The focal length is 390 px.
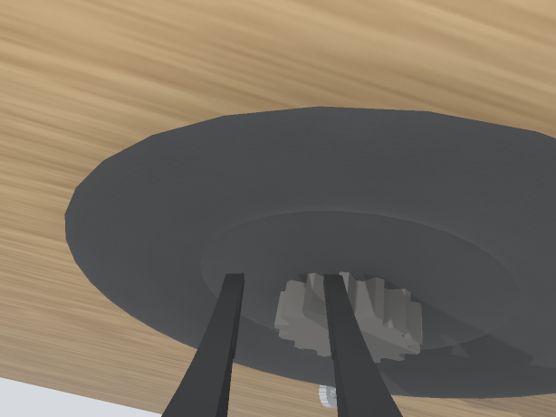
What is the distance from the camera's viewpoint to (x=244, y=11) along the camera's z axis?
75 millimetres

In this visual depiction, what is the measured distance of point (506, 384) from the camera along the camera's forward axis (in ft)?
0.61

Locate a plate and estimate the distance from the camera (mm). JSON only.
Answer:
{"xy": [356, 216], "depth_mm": 115}

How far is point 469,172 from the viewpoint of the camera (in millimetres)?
81

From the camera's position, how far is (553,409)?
0.25m

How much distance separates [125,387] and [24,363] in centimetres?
12.9

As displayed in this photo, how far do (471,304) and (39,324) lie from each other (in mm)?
319

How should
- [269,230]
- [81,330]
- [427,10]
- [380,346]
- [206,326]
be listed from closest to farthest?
[427,10], [269,230], [380,346], [206,326], [81,330]

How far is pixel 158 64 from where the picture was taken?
8.9 cm

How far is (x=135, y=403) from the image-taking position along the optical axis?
2.136ft

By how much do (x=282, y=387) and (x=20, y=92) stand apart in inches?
12.34

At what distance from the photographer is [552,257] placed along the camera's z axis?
0.10 metres

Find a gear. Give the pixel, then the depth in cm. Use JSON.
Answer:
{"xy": [367, 312], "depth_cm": 13.7}

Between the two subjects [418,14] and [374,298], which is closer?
[418,14]

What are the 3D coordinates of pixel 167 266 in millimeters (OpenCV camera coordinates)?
(-44, 24, 157)

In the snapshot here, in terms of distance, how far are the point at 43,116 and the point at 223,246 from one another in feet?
0.23

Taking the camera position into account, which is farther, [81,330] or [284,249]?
[81,330]

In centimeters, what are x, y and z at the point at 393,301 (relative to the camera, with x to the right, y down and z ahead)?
(4.3, 3.5, 14.5)

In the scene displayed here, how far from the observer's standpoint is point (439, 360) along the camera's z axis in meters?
0.19
